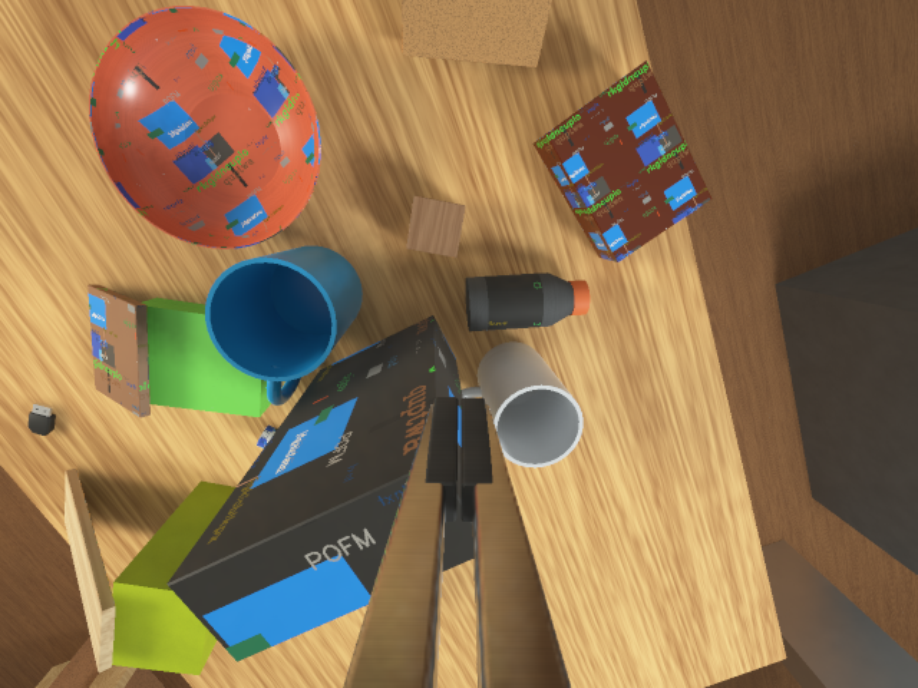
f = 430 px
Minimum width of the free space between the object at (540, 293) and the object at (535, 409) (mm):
20mm
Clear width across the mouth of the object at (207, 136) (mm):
152mm
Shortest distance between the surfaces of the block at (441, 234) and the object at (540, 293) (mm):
20mm
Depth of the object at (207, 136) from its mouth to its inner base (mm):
40mm
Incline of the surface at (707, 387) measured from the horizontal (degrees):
0 degrees
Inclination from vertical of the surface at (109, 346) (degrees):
57 degrees
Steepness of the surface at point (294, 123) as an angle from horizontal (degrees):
35 degrees
